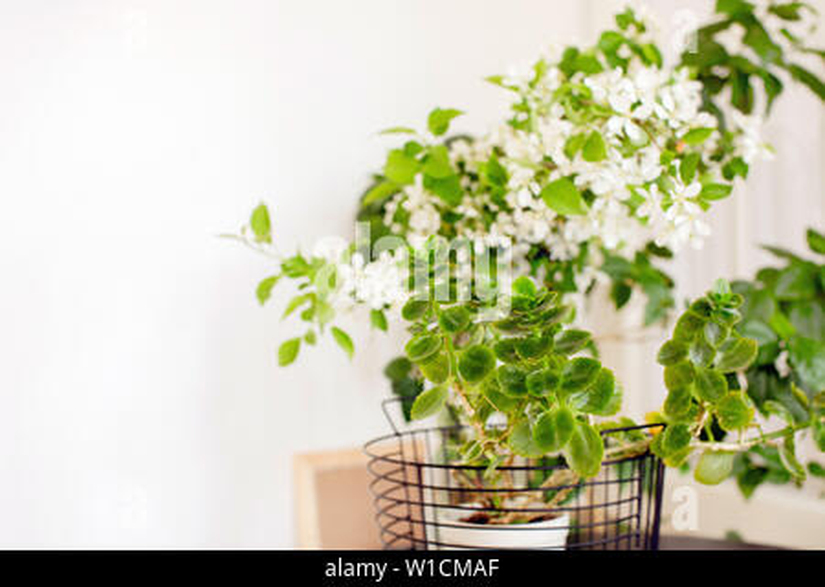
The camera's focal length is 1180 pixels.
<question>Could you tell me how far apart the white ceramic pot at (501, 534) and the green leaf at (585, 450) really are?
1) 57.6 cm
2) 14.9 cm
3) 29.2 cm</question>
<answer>2)</answer>
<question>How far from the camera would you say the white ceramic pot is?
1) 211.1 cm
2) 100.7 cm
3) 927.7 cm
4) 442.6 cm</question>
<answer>2)</answer>
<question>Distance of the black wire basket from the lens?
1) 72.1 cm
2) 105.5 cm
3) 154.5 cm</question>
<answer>2)</answer>
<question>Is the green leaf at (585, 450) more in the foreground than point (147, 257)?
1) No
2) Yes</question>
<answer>2)</answer>
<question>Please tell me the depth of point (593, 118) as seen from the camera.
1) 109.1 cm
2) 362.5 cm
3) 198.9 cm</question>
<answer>1)</answer>
